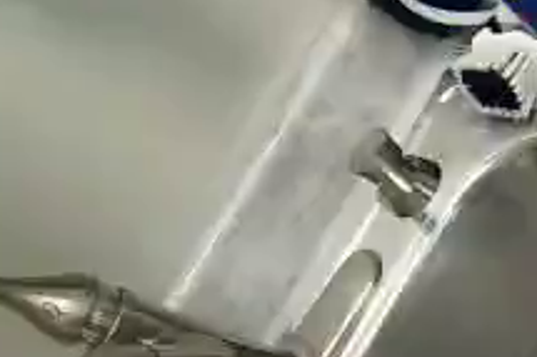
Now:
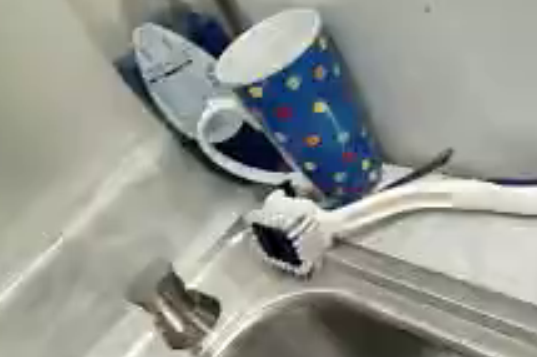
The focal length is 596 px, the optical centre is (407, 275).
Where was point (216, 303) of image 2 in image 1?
[435, 165]
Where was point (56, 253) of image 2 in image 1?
[279, 141]
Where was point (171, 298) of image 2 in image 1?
[392, 164]
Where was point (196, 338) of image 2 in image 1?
[421, 204]
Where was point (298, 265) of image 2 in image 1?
[517, 109]
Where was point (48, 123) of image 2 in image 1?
[250, 9]
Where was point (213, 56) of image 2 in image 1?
out of view
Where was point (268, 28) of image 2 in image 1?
out of view
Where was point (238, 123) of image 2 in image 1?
out of view
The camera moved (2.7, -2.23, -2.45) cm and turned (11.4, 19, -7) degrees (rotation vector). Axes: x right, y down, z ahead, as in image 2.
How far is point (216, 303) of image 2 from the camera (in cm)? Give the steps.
In image 1: (435, 165)
Lens distortion: small
With the camera's turn undone = (435, 165) rotated by (-11.4, -19, 7) degrees = (240, 276)
Parallax in y = 276 − 303 = -27 px
Pixels from centre = 276 − 275 = 1 px
Depth = (focal length × move down − pixels from centre × move ahead) ÷ parallax = (596 × (-2.23) − 1 × (-2.45)) ÷ (-27) = (-1329.08 − (-2.45)) ÷ (-27) = -1326.63 ÷ (-27) = 49.1 cm
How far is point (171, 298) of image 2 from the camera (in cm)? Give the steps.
In image 1: (392, 164)
Lens distortion: small
With the camera's turn undone = (392, 164) rotated by (-11.4, -19, 7) degrees = (194, 268)
Parallax in y = 268 − 298 = -30 px
Pixels from centre = 268 − 275 = -7 px
Depth = (focal length × move down − pixels from centre × move ahead) ÷ parallax = (596 × (-2.23) − (-7) × (-2.45)) ÷ (-30) = (-1329.08 − 17.15) ÷ (-30) = -1346.23 ÷ (-30) = 44.9 cm
